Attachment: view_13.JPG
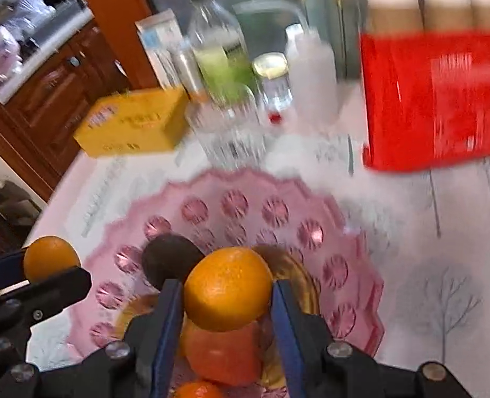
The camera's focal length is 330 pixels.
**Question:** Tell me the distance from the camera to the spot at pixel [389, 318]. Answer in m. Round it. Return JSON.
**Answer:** {"result_m": 0.26}

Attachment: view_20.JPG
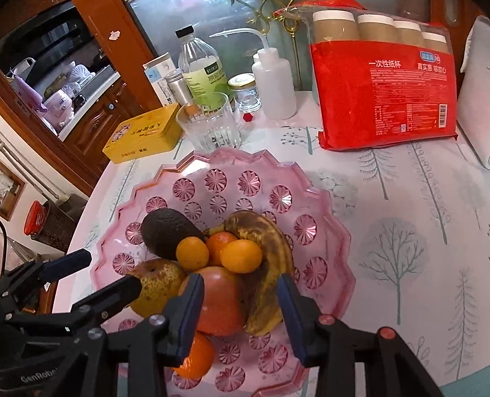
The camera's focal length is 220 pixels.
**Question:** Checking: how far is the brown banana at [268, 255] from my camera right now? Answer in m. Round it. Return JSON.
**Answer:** {"result_m": 0.19}

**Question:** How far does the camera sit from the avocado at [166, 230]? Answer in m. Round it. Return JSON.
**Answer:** {"result_m": 0.21}

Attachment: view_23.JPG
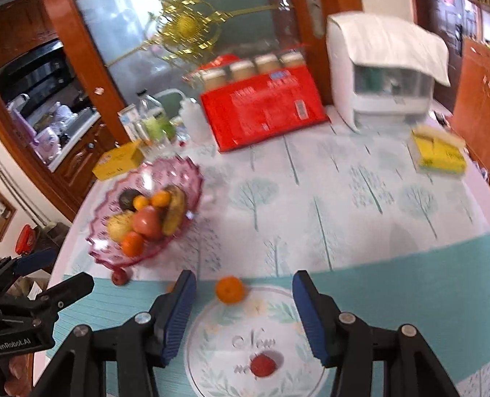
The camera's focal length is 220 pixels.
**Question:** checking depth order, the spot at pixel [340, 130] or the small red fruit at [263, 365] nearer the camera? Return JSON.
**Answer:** {"result": "small red fruit at [263, 365]"}

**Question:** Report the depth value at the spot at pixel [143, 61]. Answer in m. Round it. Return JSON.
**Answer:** {"result_m": 0.56}

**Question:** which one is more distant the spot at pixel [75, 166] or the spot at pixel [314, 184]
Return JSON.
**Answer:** {"result": "spot at pixel [75, 166]"}

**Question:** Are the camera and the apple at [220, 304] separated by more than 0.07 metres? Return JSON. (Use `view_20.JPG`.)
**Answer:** {"result": true}

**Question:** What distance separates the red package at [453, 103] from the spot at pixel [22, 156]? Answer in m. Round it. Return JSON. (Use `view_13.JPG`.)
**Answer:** {"result_m": 1.27}

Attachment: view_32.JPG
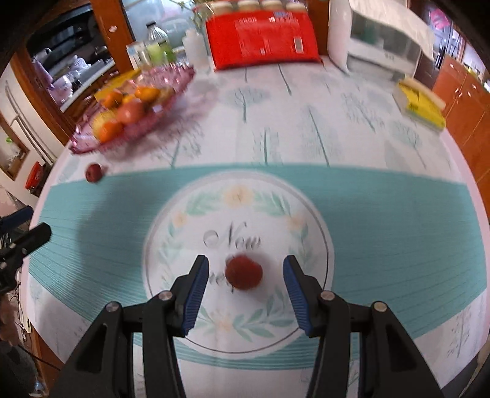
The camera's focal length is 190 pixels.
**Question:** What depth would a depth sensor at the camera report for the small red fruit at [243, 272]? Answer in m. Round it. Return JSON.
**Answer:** {"result_m": 0.15}

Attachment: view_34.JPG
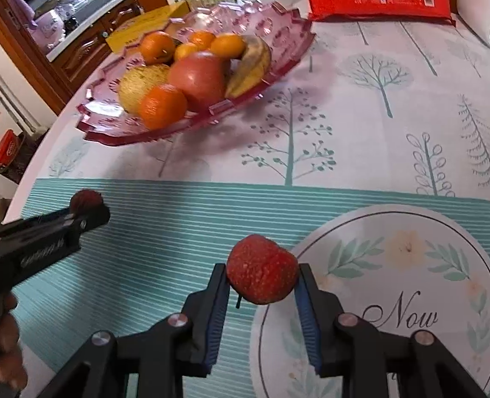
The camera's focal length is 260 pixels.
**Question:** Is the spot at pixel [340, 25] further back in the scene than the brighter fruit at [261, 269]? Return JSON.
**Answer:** {"result": true}

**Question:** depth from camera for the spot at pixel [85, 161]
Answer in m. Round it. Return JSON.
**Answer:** {"result_m": 0.30}

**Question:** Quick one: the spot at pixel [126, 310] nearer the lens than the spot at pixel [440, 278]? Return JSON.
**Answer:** {"result": false}

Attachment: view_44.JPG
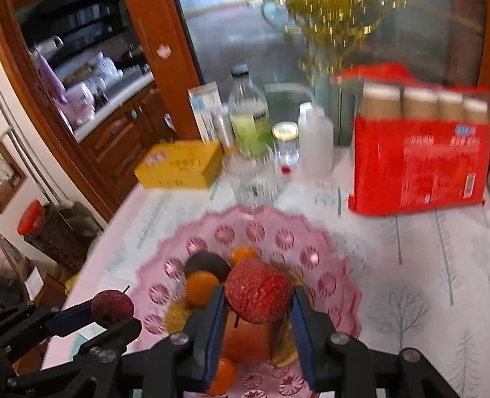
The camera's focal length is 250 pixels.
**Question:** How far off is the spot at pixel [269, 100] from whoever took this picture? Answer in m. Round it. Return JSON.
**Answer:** {"result_m": 0.48}

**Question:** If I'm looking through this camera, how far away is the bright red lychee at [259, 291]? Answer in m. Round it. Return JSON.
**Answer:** {"result_m": 0.09}

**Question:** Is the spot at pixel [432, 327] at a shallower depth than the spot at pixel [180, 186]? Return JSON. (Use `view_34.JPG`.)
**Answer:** {"result": true}

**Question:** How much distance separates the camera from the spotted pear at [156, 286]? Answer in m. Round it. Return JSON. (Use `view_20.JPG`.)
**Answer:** {"result_m": 0.18}

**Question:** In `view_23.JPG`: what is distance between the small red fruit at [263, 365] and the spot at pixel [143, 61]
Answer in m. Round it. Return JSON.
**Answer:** {"result_m": 0.81}

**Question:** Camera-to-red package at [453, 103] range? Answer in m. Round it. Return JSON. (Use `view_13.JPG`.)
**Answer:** {"result_m": 0.28}

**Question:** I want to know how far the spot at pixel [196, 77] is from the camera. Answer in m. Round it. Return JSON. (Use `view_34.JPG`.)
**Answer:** {"result_m": 0.22}

